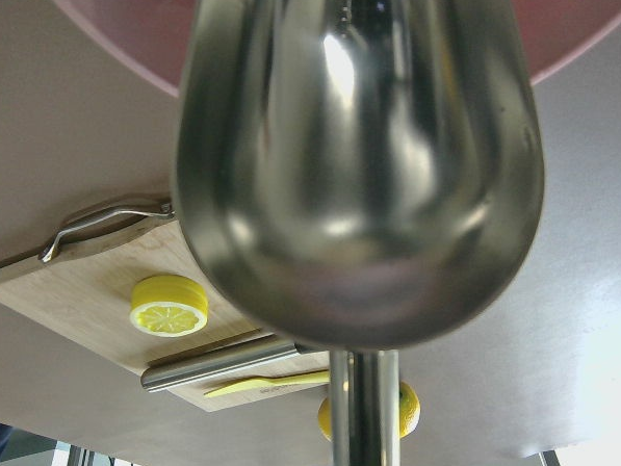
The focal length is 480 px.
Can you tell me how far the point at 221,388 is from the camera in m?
0.536

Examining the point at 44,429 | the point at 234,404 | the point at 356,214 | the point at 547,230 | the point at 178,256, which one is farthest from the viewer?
the point at 44,429

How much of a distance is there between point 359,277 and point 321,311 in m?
0.010

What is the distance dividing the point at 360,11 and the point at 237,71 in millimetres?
27

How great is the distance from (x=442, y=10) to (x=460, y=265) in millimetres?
51

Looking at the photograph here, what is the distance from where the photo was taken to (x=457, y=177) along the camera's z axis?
97mm

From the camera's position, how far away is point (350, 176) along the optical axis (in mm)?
92

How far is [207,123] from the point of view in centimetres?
10.1

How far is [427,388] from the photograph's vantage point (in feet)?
2.162

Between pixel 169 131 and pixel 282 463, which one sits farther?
pixel 282 463

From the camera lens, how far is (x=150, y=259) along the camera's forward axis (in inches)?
13.95

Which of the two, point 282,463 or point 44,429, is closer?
point 44,429

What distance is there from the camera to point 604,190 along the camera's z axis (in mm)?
367

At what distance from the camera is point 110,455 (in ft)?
2.483

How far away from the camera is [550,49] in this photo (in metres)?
0.161

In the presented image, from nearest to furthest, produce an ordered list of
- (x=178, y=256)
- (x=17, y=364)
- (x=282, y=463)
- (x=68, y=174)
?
(x=68, y=174)
(x=178, y=256)
(x=17, y=364)
(x=282, y=463)

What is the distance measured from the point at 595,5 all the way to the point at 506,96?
8.1 centimetres

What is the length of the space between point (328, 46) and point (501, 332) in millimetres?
520

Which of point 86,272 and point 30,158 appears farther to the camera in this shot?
point 86,272

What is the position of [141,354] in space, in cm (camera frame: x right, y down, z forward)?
(-16.3, 11.7, 46.7)

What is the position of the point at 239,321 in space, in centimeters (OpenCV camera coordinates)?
(-6.4, 8.1, 43.7)

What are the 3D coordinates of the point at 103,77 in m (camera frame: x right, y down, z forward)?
(-0.111, -0.083, 0.259)

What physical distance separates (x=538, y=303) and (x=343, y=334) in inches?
18.26
